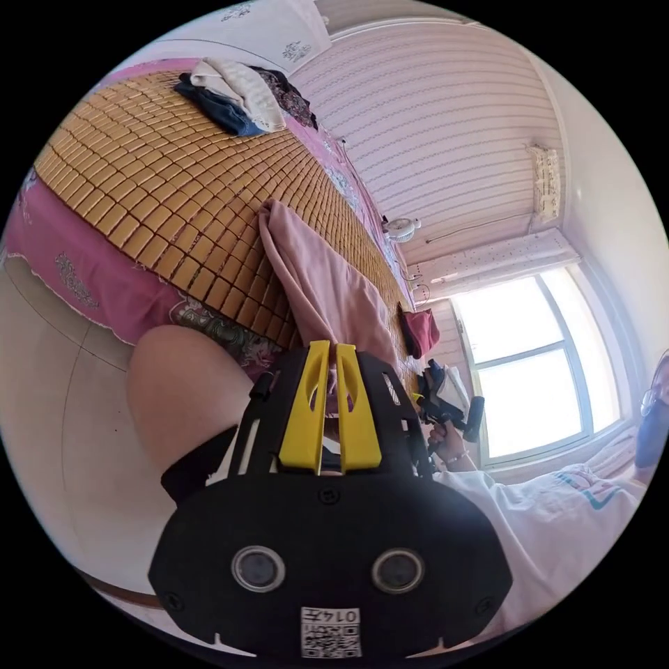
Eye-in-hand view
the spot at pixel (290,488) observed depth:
0.05 metres
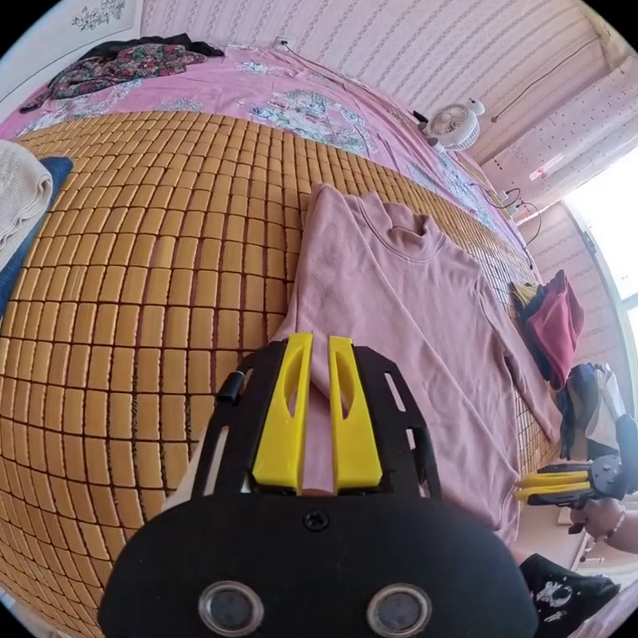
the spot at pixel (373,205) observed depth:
0.42 metres
